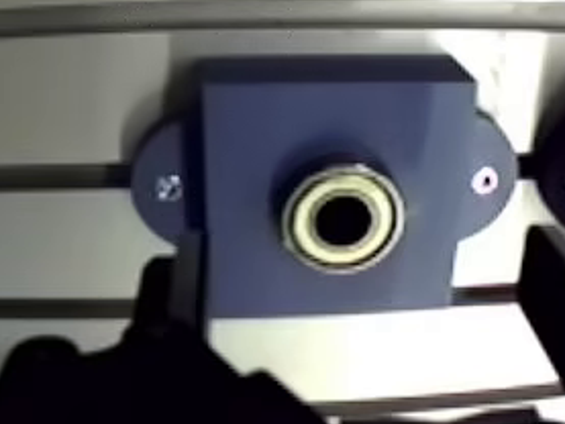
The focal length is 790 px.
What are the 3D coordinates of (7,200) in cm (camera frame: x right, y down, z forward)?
(-8.7, -0.3, 23.8)

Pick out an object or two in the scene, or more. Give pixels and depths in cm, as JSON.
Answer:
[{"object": "bearing", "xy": [341, 215], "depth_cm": 22.0}]

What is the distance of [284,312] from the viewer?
0.778 ft

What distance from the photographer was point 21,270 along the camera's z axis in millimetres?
251

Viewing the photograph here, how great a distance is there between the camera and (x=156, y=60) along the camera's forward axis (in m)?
0.222

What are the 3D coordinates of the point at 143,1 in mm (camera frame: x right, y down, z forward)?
(-39, -59, 212)

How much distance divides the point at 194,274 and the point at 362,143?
0.082 m

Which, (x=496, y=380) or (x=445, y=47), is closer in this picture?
(x=445, y=47)

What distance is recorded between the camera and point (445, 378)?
0.948ft

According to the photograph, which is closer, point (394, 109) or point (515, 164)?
point (394, 109)

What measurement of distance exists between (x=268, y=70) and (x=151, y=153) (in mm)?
43

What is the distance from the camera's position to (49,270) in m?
0.251

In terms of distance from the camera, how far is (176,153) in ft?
0.745

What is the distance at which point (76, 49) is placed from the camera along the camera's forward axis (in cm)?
21.8

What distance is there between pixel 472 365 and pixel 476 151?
9.4 centimetres

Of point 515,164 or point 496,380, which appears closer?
point 515,164

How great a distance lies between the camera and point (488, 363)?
288mm

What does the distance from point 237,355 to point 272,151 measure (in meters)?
0.092
